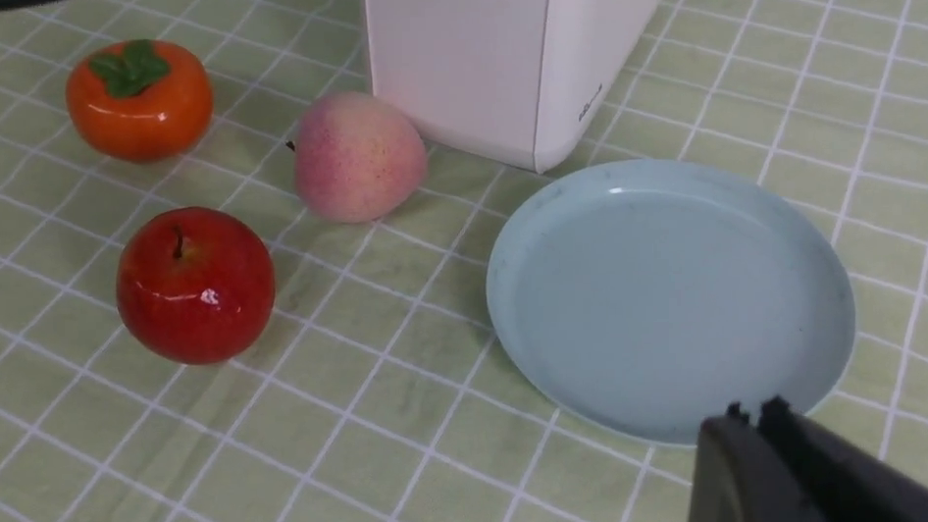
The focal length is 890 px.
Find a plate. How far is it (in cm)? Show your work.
Pixel: (672, 308)
Opposite edges: (490, 255), (851, 349)
Apparent size = √((851 − 490)² + (349 − 255)²) = 373 px
Physical size ≈ 18.7 cm
Depth = focal length × physical size / apparent size = 890 × 18.7 / 373 = 44.6 cm
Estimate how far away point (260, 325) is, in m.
0.470
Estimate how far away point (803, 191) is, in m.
0.528
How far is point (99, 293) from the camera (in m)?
0.522
